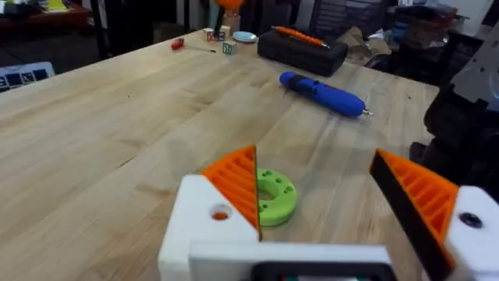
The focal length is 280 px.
(1) What is the direct line distance between the black case near x=320, y=59 and the blue screwdriver near x=341, y=101?
a: 2 in
b: 3 in
c: 5 in
d: 8 in
Solution: d
(2) The blue screwdriver — real length?
a: 13 in
b: 9 in
Solution: b
(3) What's nearer the camera in this picture, the blue screwdriver or the lime-green disc?
a: the lime-green disc
b: the blue screwdriver
Solution: a
(4) Give me the range from the camera to the black case near x=320, y=59.
a: 241 in
b: 30 in
c: 120 in
d: 60 in
Solution: b
